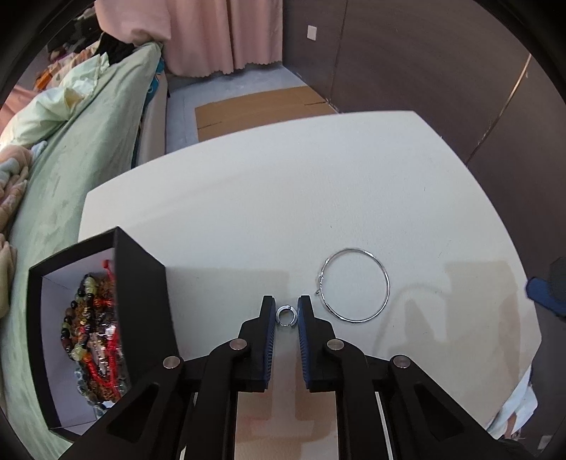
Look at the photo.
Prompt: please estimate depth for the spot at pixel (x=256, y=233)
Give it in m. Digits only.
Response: 0.148

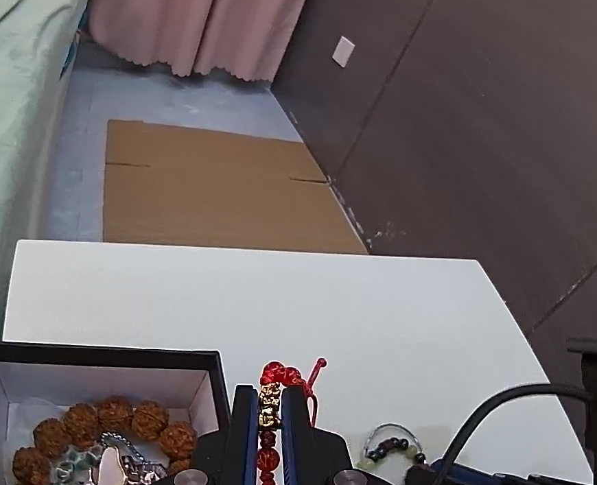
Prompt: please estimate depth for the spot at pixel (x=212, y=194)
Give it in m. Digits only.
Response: 1.079

